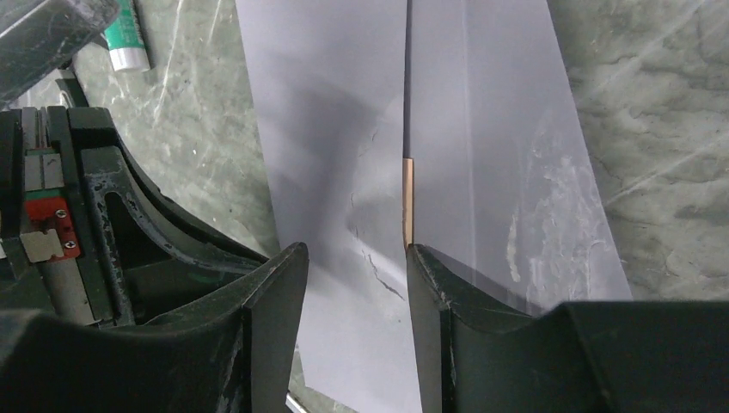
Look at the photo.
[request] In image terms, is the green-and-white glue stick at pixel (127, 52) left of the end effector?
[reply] yep
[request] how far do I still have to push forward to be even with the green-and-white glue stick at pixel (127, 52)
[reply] Estimated 13.2 centimeters.
